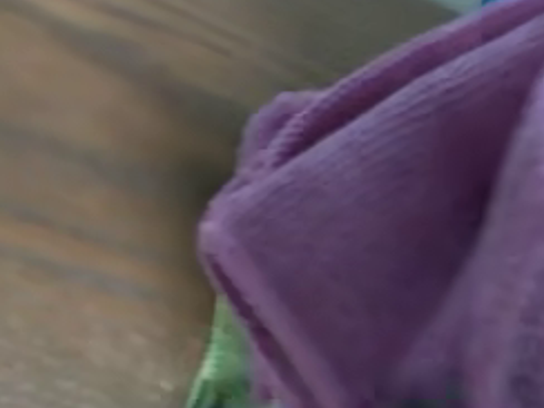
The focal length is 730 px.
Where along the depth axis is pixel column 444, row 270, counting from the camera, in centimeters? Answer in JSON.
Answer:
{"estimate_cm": 13.5}
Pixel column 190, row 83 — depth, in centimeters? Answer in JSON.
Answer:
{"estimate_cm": 27.0}
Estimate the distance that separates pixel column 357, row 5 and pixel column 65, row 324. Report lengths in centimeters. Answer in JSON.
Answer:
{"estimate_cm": 16.6}
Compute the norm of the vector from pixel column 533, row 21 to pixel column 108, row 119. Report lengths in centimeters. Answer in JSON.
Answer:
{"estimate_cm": 16.4}
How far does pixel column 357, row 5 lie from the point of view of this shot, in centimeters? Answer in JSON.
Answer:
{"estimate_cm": 29.2}
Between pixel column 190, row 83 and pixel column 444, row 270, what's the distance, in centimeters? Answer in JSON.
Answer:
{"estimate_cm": 16.0}
